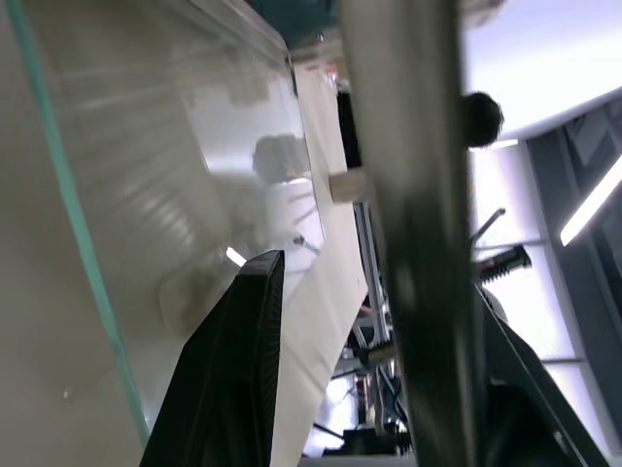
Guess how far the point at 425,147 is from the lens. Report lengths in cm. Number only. 6.0
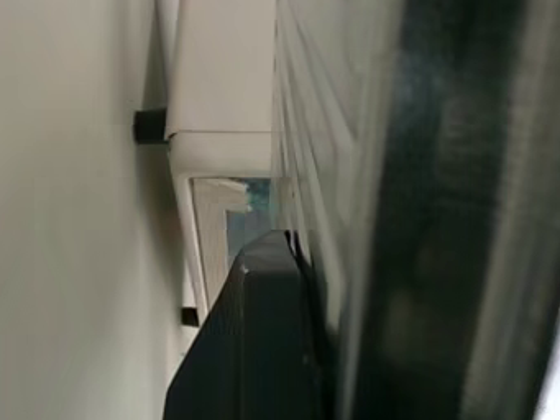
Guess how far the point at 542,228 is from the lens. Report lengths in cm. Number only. 5.4
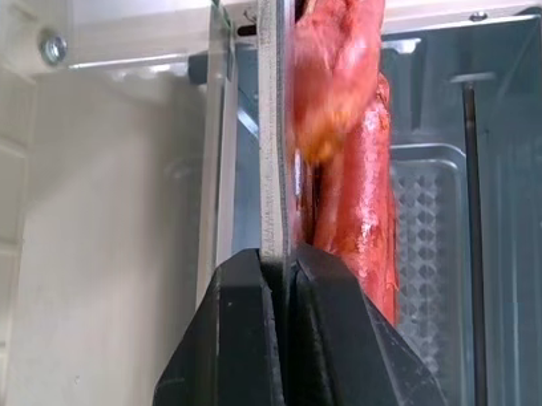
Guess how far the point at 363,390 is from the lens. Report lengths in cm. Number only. 5.9
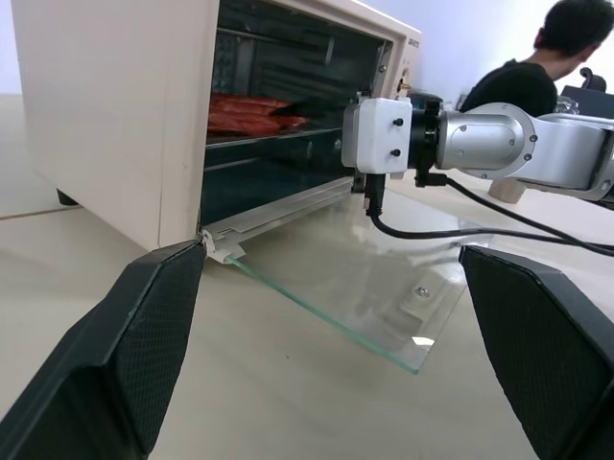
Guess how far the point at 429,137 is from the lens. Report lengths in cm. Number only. 28.0
